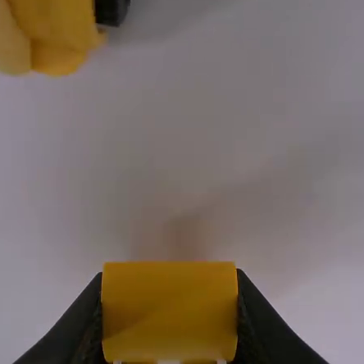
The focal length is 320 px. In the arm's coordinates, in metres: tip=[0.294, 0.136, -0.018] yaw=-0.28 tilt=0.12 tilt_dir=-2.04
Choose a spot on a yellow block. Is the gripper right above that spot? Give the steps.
Yellow block: at (170, 307)
Going straight down, the gripper lands at: (172, 239)
Gap right in the picture ~ 0.000 m
Gap up in the picture ~ 0.016 m (measured parallel to the ground, though from here the point appears below the landing spot)
Picture right, in the arm's axes = (cos(yaw), sin(yaw)) = (cos(-0.28), sin(-0.28)) = (0.961, -0.276)
Picture up, in the arm's axes = (-sin(yaw), cos(yaw)) = (0.276, 0.961)
Move = gap right * picture right + gap up * picture up = 0.000 * (0.961, -0.276) + 0.016 * (0.276, 0.961) = (0.004, 0.015) m
Goal = tip + move = (0.294, 0.136) + (0.004, 0.015) = (0.298, 0.151) m
Distance to move = sqrt(0.004**2 + 0.015**2) = 0.016 m
Lined up (within 0.02 m)? 0.016 < 0.02, so yes
